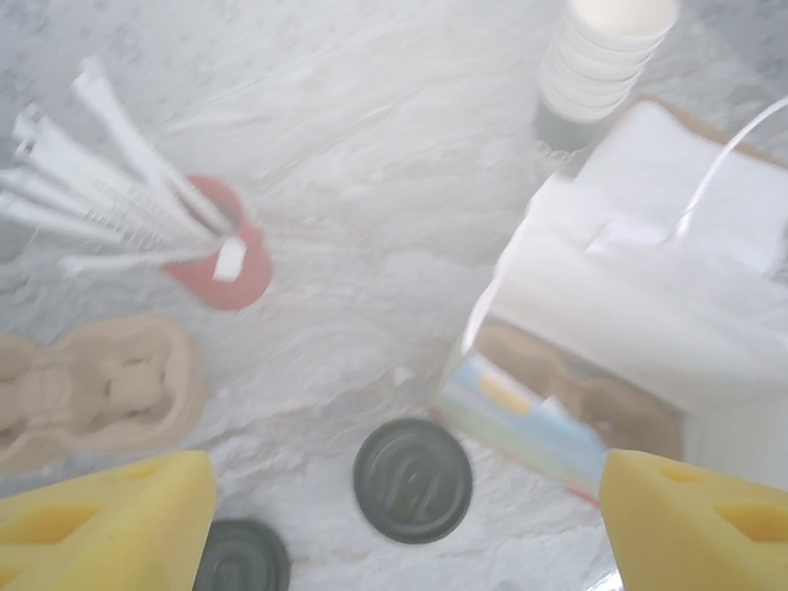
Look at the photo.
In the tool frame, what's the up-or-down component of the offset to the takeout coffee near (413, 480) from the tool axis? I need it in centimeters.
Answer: 19.7 centimetres down.
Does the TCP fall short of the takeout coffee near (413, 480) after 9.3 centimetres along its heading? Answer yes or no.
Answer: Yes.
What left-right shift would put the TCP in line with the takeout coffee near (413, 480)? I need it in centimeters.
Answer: 0.6 centimetres right.
